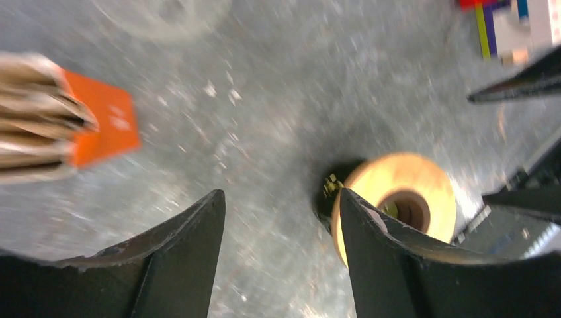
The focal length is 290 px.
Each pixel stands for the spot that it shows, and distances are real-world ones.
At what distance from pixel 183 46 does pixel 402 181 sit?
0.234 metres

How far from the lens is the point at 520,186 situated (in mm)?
410

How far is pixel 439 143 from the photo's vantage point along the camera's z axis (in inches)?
14.32

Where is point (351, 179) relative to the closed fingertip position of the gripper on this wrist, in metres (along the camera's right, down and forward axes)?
(0.057, -0.002, 0.089)

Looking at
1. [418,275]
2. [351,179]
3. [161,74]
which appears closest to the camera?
[418,275]

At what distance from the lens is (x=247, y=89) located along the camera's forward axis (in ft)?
0.955

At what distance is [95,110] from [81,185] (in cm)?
13.6

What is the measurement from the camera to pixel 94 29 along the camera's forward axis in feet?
0.817

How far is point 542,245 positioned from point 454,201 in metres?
0.314

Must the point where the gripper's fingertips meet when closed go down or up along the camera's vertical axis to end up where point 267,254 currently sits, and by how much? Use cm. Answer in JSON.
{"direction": "down", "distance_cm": 8.7}

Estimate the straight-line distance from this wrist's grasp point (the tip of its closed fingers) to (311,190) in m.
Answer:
0.178

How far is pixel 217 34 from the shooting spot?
27.6 centimetres

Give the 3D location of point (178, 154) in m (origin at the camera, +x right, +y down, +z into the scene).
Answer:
(-0.104, -0.006, 0.281)

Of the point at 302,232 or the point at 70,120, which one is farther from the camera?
the point at 302,232

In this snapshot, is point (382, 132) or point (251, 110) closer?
point (251, 110)

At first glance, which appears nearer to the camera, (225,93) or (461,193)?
(225,93)

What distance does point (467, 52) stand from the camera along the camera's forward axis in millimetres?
358

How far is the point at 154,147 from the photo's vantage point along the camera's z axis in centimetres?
27.4

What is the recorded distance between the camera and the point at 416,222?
259 millimetres

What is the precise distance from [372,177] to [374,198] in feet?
0.060

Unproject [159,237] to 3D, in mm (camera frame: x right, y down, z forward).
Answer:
(-38, 23, 86)

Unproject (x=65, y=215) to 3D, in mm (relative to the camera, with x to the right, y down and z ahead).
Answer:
(-202, 51, 262)

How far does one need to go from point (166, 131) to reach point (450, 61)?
1.122 feet

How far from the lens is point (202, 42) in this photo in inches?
10.77

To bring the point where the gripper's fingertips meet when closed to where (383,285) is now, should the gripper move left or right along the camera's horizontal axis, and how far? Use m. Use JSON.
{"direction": "right", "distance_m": 0.031}

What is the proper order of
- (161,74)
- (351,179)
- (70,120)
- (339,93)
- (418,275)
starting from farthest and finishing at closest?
(339,93) → (161,74) → (351,179) → (70,120) → (418,275)
